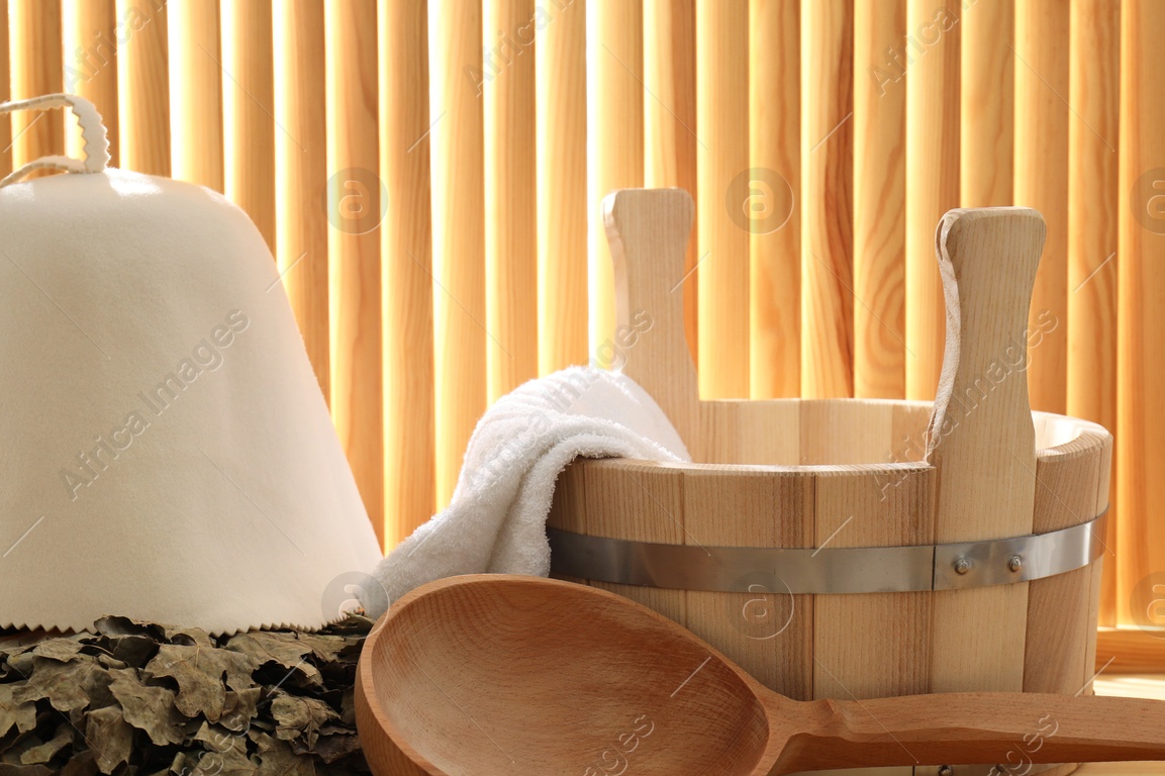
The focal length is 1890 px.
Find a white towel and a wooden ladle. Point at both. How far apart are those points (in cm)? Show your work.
White towel: at (524, 476), depth ≈ 90.3 cm
Wooden ladle: at (673, 724), depth ≈ 86.8 cm
Difference in the image plane ≈ 13.2 cm
Depth difference = 90.3 − 86.8 = 3.5 cm
Straight-line distance = √(difference in the image plane² + depth difference²) = √(13.2² + 3.5²) = 13.7 cm
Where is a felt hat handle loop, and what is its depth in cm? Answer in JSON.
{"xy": [40, 163], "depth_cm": 101.5}
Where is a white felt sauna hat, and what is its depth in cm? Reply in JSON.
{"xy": [105, 419], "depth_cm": 91.4}
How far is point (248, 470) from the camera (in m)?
0.939
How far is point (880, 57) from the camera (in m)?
1.118
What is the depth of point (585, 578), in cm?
90.9
